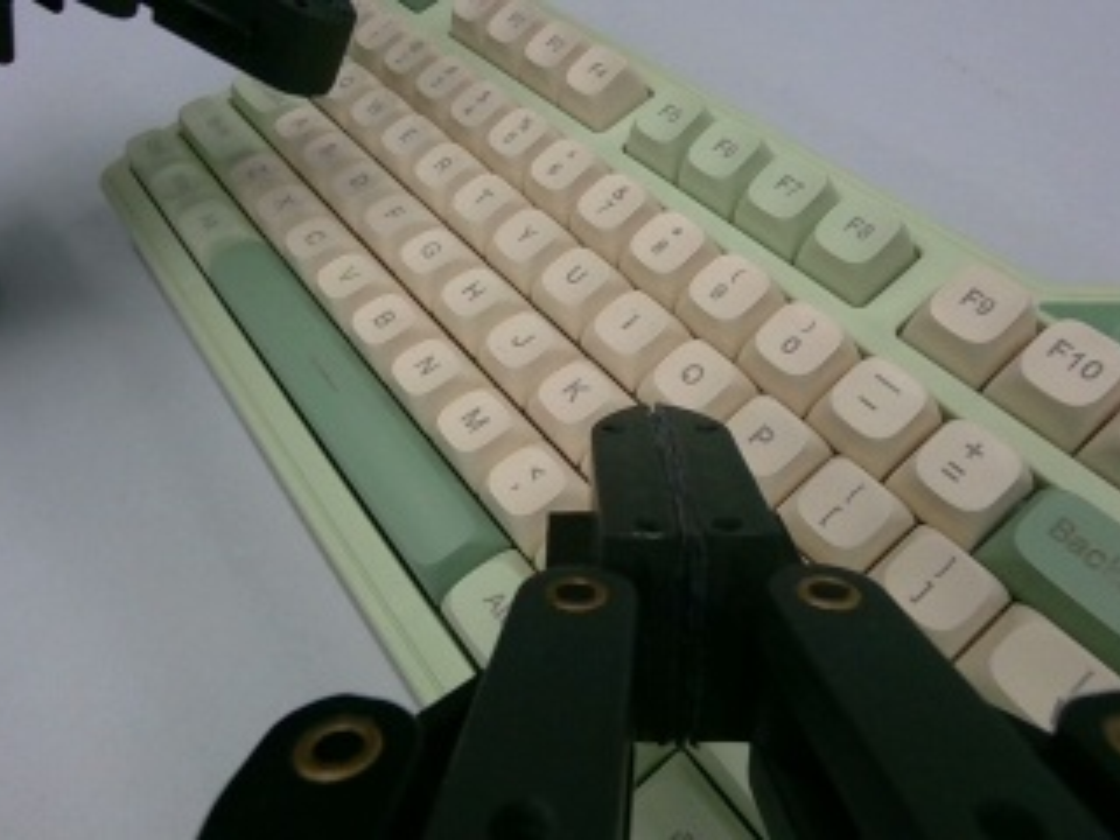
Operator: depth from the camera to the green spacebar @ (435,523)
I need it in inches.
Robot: 5.7
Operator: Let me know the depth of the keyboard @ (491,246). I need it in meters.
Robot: 0.182
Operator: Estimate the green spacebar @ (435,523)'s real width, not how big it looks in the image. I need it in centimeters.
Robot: 1.8
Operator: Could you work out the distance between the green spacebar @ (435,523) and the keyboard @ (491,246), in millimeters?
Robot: 72
